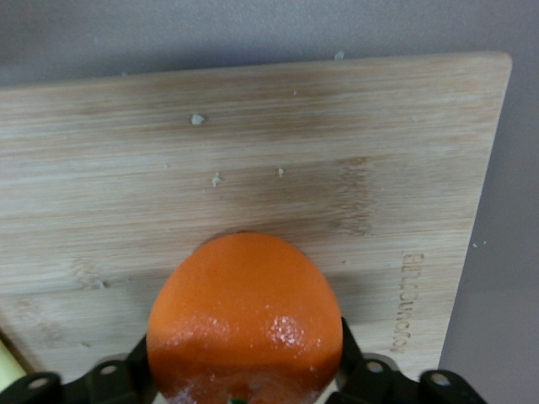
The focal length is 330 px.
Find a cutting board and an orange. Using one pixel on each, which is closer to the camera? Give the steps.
Cutting board: pixel (354, 160), depth ≈ 12.8 cm
Orange: pixel (246, 328), depth ≈ 10.4 cm
Comparison: 10.4 < 12.8
Closer to the camera: orange
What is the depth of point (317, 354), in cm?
10.9
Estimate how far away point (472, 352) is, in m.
0.21
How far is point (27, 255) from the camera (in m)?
0.14
